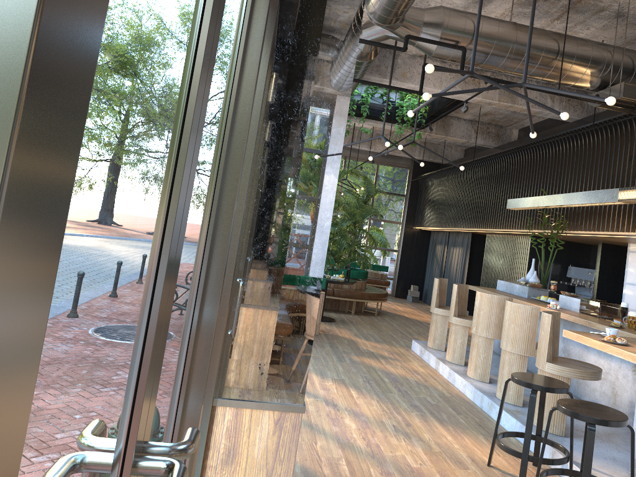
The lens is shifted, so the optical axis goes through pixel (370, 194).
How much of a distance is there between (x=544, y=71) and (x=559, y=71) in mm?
159

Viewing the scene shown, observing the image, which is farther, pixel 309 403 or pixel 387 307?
pixel 387 307

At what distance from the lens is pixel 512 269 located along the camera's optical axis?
416 inches

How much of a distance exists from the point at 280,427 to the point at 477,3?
5.49 meters

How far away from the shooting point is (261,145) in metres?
2.41

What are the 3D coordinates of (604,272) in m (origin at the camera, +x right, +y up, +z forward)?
(3.84, -1.29, 9.04)

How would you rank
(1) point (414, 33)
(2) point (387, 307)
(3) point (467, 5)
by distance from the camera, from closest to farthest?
(1) point (414, 33)
(3) point (467, 5)
(2) point (387, 307)

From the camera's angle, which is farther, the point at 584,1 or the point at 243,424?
the point at 584,1

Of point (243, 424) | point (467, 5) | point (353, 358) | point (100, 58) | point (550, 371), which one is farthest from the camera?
point (353, 358)

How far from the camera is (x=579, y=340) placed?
413cm

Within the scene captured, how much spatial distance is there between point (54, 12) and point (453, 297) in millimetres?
7106

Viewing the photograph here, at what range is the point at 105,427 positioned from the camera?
0.66m

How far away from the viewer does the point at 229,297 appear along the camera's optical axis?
7.50ft

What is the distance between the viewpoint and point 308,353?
7.88 feet

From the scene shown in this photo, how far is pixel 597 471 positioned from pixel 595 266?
6.64 meters

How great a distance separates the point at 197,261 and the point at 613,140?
6.92m

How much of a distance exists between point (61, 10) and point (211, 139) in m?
1.08

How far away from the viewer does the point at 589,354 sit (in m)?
5.98

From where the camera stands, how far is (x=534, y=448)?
422 cm

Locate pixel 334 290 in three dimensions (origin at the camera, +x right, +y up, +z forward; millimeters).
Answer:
(-704, -1890, 10790)

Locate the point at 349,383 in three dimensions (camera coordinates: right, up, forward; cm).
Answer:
(-21, -199, 582)

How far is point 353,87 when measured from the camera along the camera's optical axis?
24.6ft

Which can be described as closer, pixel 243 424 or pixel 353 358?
pixel 243 424
